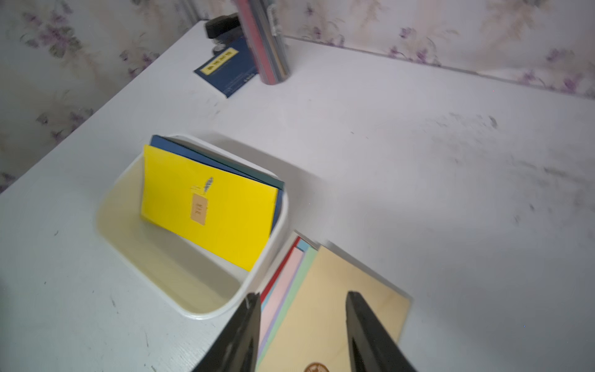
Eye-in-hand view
For the yellow envelope at 232,219 to stay on its side of the gripper but get farther away, must it move left or right in the camera's view?
[A] right [B] left
=> [B] left
In an image editor, if I drag the yellow envelope at 232,219 horizontally until it overlaps the gripper, which direction, left or right, do I drag?
[A] right [B] left
=> [A] right
